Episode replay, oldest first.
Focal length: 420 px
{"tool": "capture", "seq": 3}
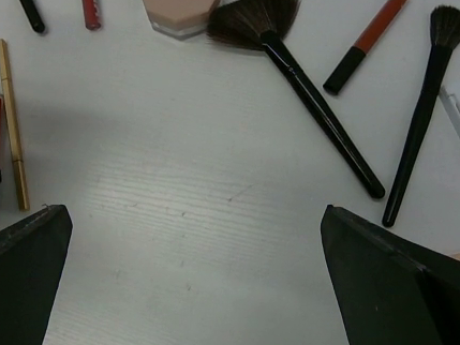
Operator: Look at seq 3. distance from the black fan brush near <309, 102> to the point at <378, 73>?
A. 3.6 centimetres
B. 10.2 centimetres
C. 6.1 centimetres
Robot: C
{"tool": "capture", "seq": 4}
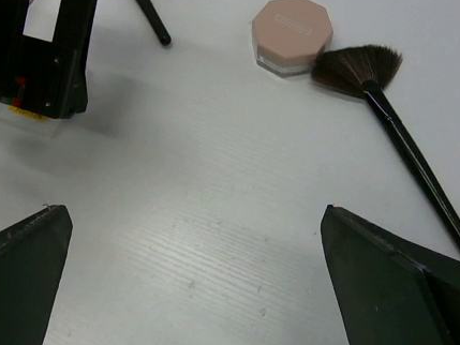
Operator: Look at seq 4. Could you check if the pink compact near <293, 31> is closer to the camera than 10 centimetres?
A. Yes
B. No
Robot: B
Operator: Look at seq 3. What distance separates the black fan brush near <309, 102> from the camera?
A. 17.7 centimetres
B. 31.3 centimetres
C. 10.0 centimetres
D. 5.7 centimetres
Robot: B
